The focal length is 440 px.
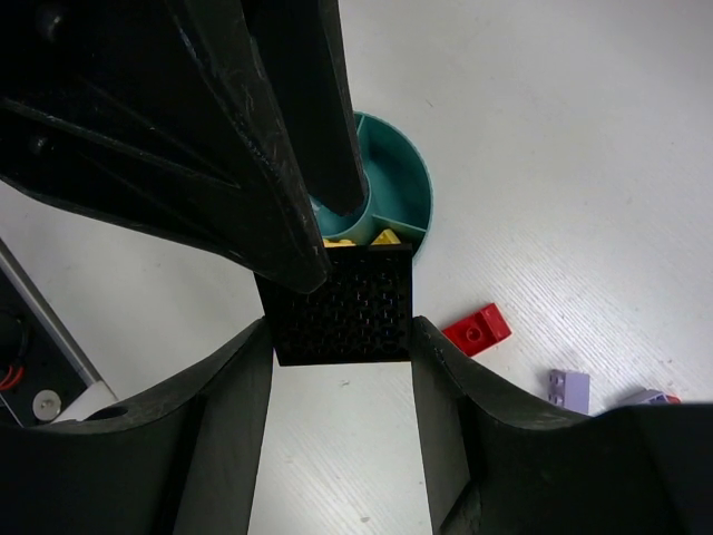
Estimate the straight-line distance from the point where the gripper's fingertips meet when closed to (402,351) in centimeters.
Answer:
2.3

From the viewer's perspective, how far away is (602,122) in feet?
1.331

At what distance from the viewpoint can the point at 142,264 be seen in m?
0.442

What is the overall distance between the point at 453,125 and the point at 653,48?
198mm

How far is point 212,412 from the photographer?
81 mm

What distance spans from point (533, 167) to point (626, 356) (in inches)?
7.33

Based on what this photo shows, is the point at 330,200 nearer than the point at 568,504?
No

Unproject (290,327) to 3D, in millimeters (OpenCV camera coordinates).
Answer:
(-22, 18, 143)

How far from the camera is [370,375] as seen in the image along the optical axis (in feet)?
1.319

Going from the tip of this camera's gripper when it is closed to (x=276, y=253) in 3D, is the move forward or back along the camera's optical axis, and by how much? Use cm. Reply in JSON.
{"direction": "back", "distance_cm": 3.8}

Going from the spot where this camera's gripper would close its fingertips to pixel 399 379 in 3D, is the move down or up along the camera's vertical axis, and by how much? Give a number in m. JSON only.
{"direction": "down", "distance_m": 0.079}

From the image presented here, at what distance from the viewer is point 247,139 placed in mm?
85

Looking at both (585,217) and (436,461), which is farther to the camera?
(585,217)

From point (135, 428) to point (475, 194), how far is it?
1.274 feet

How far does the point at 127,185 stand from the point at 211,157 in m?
0.028

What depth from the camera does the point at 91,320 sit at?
44.1cm

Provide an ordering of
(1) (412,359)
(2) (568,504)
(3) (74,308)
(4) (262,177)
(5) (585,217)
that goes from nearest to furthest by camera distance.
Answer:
(2) (568,504)
(4) (262,177)
(1) (412,359)
(5) (585,217)
(3) (74,308)

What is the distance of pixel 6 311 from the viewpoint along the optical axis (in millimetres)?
431

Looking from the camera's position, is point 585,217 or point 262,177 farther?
point 585,217

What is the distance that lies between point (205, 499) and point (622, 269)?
0.408m

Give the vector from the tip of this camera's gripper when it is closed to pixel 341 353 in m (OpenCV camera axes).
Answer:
(-0.001, 0.009, 0.003)

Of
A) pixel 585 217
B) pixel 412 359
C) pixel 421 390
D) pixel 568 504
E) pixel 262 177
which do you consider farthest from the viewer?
pixel 585 217

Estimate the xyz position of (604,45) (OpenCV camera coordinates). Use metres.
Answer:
(0.234, -0.215, 0.414)

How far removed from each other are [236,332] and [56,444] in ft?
1.283

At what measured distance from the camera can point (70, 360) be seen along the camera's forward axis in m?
0.435

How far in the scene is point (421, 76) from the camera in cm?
43.1

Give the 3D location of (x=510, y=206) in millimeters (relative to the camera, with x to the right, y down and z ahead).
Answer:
(140, -59, 406)
